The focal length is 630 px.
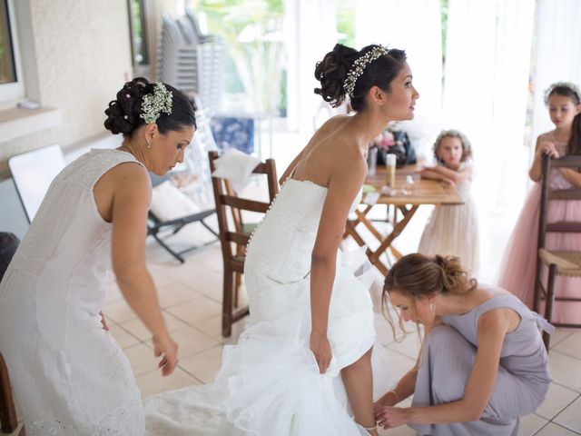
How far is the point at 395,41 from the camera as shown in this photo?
250 inches

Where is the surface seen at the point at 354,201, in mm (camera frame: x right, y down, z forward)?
(209, -55, 2062)

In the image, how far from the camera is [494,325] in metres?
2.21

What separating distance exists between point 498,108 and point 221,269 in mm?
3055

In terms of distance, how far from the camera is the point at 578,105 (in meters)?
3.59

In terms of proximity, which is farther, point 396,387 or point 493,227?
point 493,227

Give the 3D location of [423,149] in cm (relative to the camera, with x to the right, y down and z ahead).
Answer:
(98, -51, 467)

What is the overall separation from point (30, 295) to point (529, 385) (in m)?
1.80

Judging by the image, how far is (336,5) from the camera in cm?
738

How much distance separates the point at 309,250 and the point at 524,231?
1904 mm

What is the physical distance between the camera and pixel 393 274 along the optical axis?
2.32 m

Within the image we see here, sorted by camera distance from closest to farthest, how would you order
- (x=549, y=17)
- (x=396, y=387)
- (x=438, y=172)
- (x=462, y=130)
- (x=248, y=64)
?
(x=396, y=387)
(x=438, y=172)
(x=549, y=17)
(x=462, y=130)
(x=248, y=64)

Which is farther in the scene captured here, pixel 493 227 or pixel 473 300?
pixel 493 227

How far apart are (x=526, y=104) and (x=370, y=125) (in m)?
4.19

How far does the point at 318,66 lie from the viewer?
2.24 meters

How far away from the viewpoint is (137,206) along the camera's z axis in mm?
1636

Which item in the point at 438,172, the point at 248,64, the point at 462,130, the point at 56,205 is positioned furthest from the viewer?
the point at 248,64

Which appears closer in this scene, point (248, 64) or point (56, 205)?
point (56, 205)

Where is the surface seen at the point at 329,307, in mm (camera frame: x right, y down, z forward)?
(136, 309, 2182)

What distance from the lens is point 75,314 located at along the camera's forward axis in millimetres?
1765

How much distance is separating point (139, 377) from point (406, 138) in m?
2.37

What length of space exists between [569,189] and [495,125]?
269 centimetres

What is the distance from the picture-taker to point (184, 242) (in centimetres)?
528
